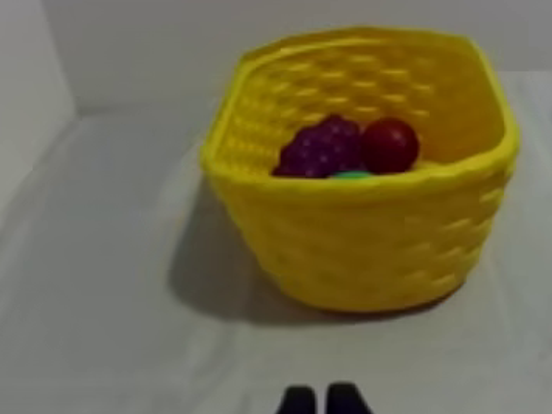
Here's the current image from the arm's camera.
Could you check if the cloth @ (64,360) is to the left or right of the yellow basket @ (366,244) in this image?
Left.
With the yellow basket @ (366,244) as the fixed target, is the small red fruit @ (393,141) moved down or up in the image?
Down.
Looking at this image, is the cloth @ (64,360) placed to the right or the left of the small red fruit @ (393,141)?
Left.
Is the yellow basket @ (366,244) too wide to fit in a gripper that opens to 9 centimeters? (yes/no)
Yes.
